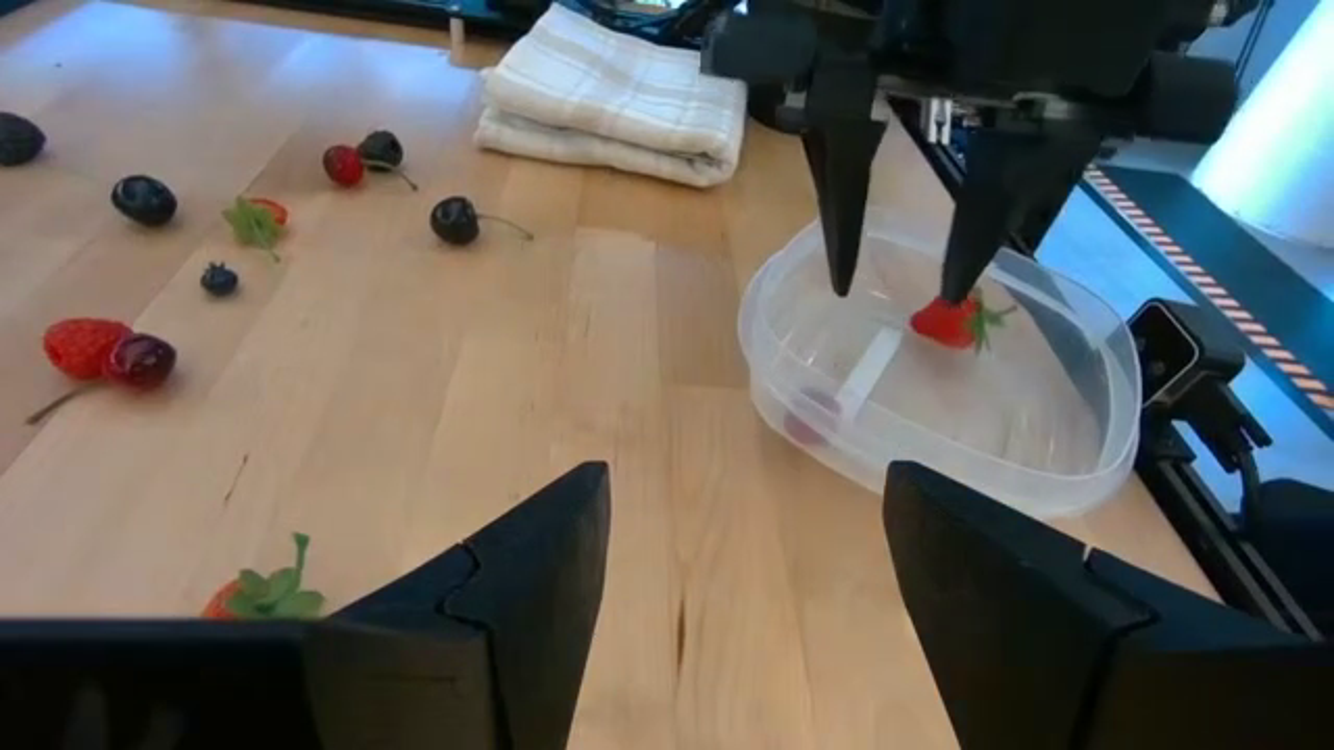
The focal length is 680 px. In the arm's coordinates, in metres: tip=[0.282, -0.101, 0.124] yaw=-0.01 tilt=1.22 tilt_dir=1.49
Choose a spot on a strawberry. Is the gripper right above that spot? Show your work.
Strawberry: pixel (949, 323)
Spot straight below the gripper: below the picture
Offset right in the picture ≈ 0.159 m
Offset up in the picture ≈ 0.227 m
Picture right, in the arm's axes = (cos(yaw), sin(yaw)) = (cos(-0.01), sin(-0.01)) = (1.000, -0.010)
Picture up, in the arm's axes = (-sin(yaw), cos(yaw)) = (0.010, 1.000)
Move = offset right × picture right + offset up × picture up = 0.159 × (1.000, -0.010) + 0.227 × (0.010, 1.000) = (0.161, 0.225) m
New position = tip + move = (0.282, -0.101) + (0.161, 0.225) = (0.443, 0.124) m
Distance to move = √(0.161² + 0.225²) = 0.277 m
Lined up (within 0.02 m)? 0.277 ≥ 0.02, so no
